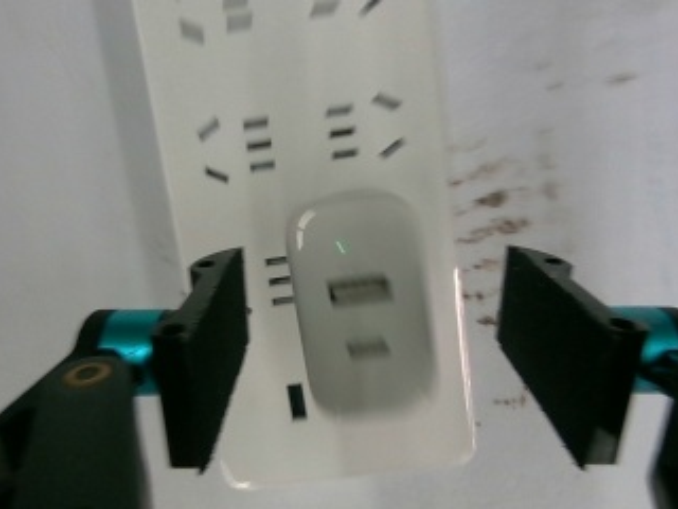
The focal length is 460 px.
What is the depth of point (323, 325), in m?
0.142
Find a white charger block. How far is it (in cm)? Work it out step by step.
Position in the image: (293, 85)
Endpoints: (179, 245), (447, 216)
Size in the image = sqrt((447 - 179)**2 + (245 - 216)**2) = 270 px
True size ~ 7.9 cm
Depth = focal length * true size / size in the image = 460 * 7.9 / 270 = 13.5 cm
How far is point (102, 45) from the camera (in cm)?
15.8
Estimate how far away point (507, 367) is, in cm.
17.6
